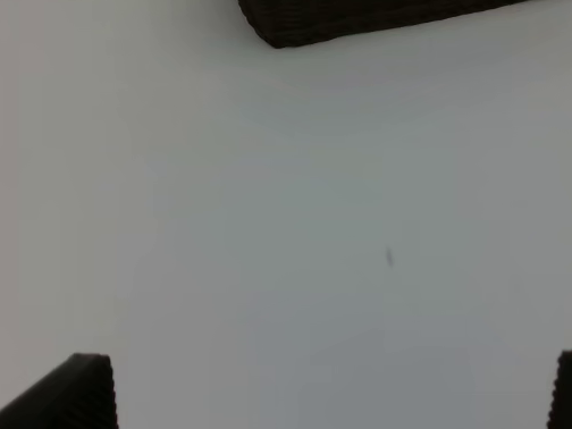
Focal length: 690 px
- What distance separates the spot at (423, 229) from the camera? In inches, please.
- 15.9 in.
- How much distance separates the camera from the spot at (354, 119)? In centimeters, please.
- 45.9 cm.
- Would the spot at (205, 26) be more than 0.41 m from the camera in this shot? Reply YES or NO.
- YES.
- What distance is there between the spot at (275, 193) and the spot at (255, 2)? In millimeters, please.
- 130 mm.
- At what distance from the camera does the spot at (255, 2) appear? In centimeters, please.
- 45.6 cm.
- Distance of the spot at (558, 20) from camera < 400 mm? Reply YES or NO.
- NO.
